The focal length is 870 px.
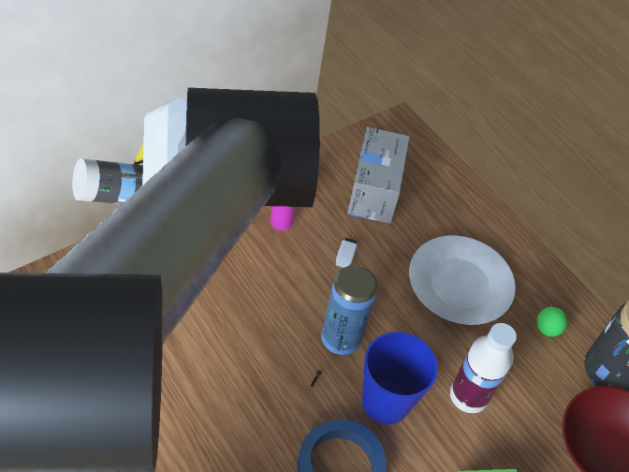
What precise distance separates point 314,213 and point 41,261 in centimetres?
38.6

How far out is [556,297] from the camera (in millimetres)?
1229

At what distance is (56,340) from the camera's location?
42.7 centimetres

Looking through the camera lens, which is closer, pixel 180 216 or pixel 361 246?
pixel 180 216

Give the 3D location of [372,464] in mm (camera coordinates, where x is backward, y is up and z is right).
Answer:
(-1040, -273, 69)

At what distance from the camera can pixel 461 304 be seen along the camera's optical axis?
1.197m

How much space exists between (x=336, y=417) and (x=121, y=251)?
614 mm

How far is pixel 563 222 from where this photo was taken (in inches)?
85.92

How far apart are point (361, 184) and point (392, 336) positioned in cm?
26.0

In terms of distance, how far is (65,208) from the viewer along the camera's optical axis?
149.8 centimetres

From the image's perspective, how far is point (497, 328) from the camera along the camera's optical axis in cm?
100.3

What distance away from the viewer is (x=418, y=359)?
1.059m

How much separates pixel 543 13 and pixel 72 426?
2525 mm

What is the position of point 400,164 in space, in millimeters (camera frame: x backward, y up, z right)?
(-1251, 102, 123)

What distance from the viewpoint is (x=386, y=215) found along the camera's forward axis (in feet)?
4.139

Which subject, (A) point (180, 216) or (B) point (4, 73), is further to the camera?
(B) point (4, 73)

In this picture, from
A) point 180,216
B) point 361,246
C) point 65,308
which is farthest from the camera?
point 361,246
